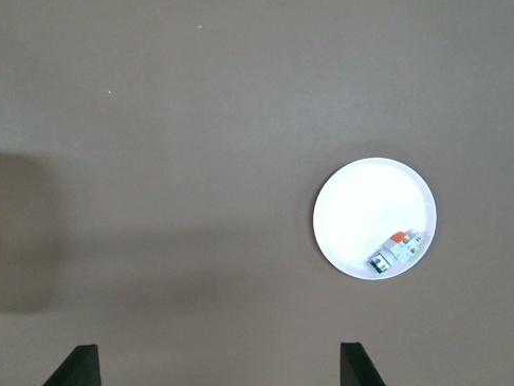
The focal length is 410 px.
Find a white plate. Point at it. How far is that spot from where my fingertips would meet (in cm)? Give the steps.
Where the fingertips would meet: at (220, 351), depth ≈ 16.4 cm
White plate: at (374, 198), depth ≈ 62.3 cm
Ahead = object depth - fingertip depth = 62.3 - 16.4 = 45.9 cm
Right of the fingertips ≈ 20.5 cm
Down from the fingertips ≈ -6.6 cm
Distance = sqrt(ahead^2 + right^2 + down^2) = sqrt(45.9^2 + 20.5^2 + (-6.6)^2) = 50.7 cm
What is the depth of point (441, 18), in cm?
60.1
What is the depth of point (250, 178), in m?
0.630
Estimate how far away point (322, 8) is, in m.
0.604
